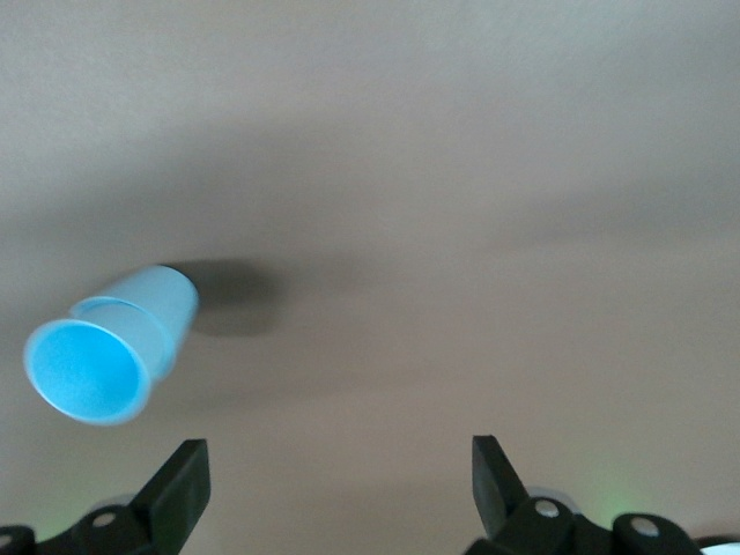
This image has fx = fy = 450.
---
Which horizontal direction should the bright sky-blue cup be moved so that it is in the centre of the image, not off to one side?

right

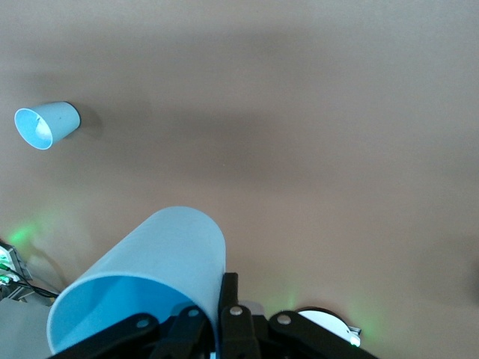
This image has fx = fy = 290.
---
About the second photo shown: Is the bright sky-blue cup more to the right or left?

left

